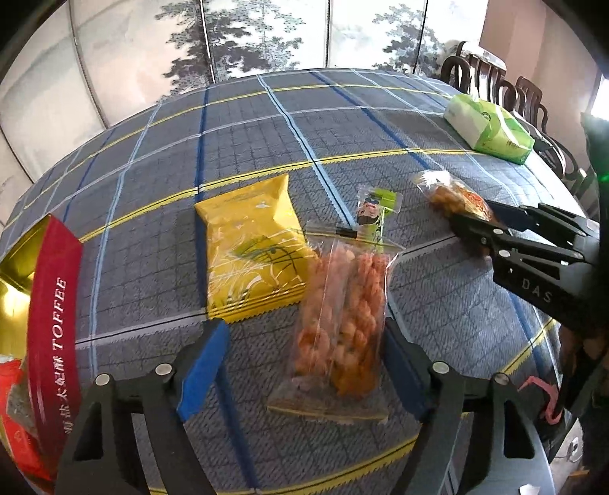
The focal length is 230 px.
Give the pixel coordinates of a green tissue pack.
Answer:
(491, 129)

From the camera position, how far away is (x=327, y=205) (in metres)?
0.170

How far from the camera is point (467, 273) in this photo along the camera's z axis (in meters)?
0.140

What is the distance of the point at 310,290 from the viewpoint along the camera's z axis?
11.4 cm

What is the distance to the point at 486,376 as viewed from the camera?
10.2cm

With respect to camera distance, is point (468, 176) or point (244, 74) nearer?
point (468, 176)

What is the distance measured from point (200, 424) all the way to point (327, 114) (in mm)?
323

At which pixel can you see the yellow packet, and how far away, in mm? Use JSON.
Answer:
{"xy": [251, 248], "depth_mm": 133}

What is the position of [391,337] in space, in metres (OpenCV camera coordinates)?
(0.038, 0.034, 0.093)

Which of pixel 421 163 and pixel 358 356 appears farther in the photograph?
pixel 421 163

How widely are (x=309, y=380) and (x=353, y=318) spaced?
39mm

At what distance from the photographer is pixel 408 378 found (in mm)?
72

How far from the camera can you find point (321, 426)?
96 millimetres

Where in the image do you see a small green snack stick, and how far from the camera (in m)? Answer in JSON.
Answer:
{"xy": [375, 219], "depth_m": 0.140}

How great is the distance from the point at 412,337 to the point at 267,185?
0.136m

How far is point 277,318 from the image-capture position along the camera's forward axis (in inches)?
5.00

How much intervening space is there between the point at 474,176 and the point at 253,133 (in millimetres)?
251

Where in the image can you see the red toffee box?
[53,327]

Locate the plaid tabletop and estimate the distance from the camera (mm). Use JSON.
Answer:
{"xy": [152, 190], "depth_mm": 186}

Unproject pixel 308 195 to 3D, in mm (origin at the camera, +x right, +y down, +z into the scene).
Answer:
(3, -48, 175)

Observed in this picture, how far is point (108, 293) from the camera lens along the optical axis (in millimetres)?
132
